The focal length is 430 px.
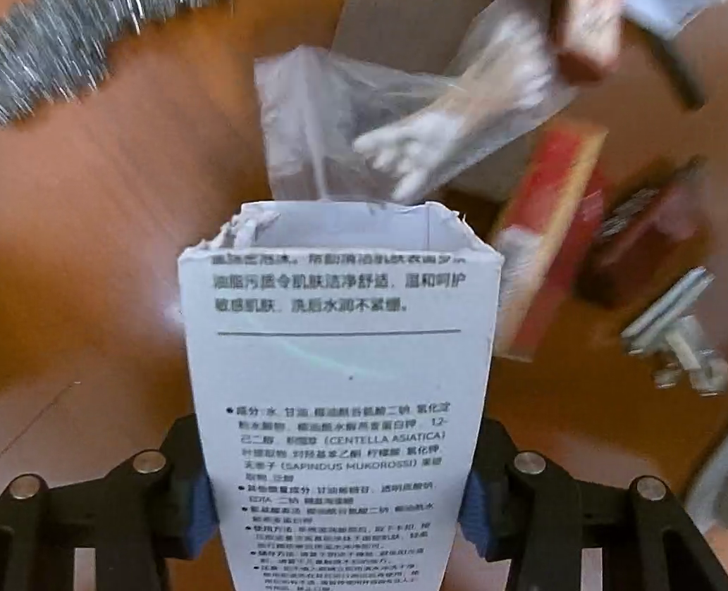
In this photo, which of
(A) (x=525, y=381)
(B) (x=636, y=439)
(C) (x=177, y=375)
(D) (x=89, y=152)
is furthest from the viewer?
(B) (x=636, y=439)

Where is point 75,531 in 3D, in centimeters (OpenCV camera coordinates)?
(-5.2, 4.5, 5.9)

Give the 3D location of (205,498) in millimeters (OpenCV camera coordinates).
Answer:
(-30, 41, 75)

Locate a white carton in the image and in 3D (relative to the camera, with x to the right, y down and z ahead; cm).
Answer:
(333, 392), at (-0.5, 1.7, 7.5)

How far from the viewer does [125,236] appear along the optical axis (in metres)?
0.114

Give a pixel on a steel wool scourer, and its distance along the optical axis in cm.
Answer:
(101,19), 9.3 cm

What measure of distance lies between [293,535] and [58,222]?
0.110 metres

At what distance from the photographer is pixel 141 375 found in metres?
0.124

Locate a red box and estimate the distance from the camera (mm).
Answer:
(552, 216), 120 mm

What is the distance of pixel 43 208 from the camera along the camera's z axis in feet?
0.346

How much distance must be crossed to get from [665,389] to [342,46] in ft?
0.676

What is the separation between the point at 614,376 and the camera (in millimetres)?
162

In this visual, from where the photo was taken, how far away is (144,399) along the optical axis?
12.6 cm

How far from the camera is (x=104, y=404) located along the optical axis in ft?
0.404

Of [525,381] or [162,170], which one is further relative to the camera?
[525,381]

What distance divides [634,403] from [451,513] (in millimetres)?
137

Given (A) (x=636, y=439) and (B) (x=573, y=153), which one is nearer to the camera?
(B) (x=573, y=153)

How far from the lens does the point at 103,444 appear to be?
0.414 ft

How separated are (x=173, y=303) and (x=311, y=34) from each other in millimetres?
90

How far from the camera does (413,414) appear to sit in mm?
77
